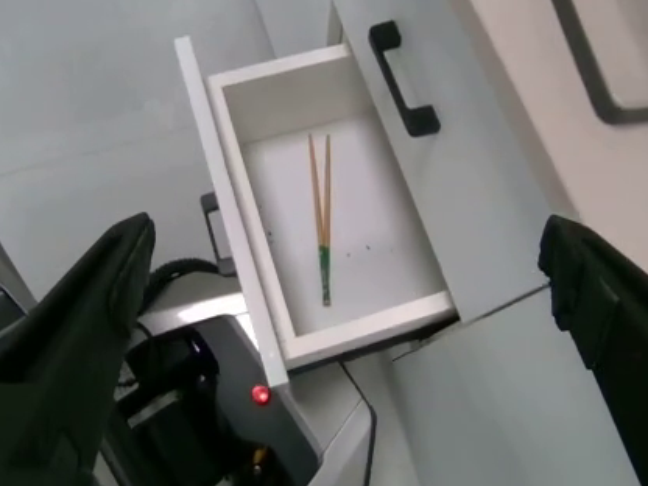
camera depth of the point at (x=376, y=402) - 90 centimetres
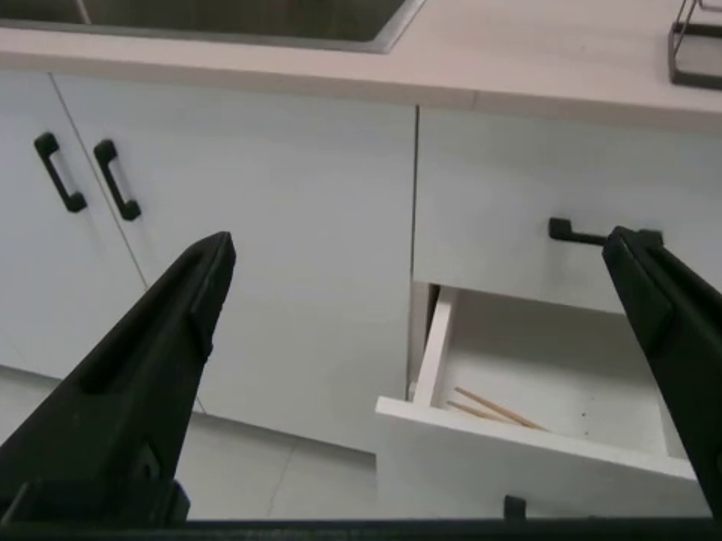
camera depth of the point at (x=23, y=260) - 77 centimetres
